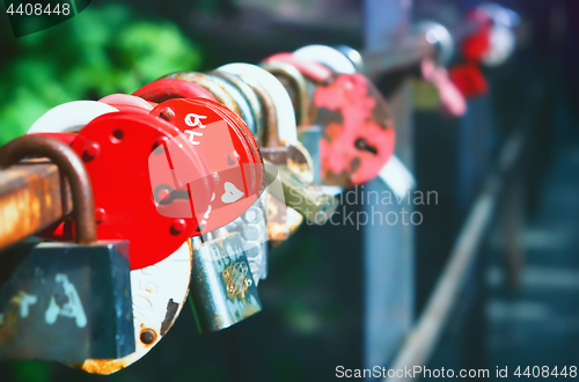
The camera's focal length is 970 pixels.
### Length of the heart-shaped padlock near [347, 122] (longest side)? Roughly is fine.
Somewhere around 110 mm.

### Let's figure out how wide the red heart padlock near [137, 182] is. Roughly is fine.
Around 77 mm, I'd say.

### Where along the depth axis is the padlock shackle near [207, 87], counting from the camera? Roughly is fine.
540 mm from the camera.

